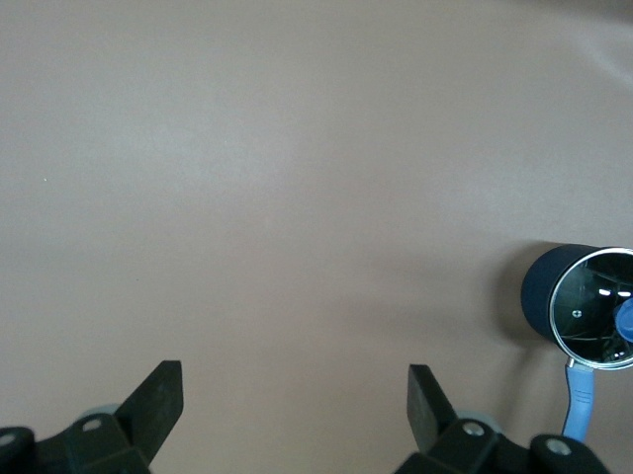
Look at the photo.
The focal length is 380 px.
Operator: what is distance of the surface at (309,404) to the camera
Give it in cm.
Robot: 62
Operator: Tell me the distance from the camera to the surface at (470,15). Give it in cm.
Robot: 57
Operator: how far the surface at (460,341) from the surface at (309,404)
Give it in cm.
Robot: 27
